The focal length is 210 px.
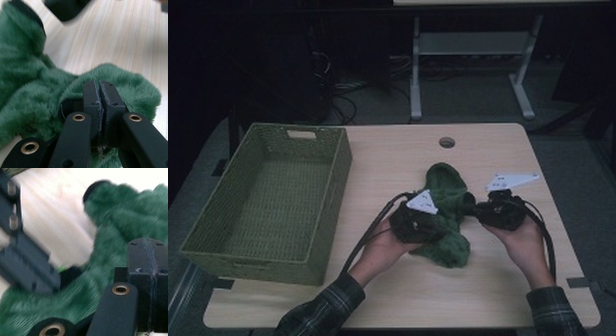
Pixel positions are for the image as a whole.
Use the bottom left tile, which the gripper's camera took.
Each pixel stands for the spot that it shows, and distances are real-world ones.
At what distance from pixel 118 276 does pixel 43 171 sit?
291 mm

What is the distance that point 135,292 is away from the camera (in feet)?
0.223

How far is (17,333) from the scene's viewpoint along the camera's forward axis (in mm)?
137

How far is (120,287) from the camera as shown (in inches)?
2.83

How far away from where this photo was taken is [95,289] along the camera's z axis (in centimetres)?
15.5

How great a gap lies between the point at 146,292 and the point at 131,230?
0.342 feet

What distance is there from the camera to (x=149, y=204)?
7.12 inches

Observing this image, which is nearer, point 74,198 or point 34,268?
point 34,268

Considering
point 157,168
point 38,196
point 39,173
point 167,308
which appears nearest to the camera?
point 167,308

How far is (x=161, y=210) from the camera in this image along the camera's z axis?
172 millimetres

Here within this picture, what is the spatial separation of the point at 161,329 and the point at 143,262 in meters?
0.026

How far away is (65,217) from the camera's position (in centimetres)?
26.7

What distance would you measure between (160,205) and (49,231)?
0.136 meters

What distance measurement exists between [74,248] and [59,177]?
134mm

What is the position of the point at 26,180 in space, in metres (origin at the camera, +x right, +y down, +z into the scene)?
(-0.085, -0.107, 0.333)

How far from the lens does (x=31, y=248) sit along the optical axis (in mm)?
144

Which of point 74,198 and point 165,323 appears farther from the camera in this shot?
point 74,198

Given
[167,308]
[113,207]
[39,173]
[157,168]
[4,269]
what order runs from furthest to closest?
[39,173] → [157,168] → [113,207] → [4,269] → [167,308]

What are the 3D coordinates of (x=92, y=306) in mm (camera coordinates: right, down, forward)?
(7, 37, 151)

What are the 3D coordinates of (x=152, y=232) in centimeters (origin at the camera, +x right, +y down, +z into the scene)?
(5.2, -1.5, 15.4)

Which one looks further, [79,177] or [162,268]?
[79,177]

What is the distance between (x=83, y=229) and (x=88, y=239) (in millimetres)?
17

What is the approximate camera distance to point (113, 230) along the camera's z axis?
0.616 feet
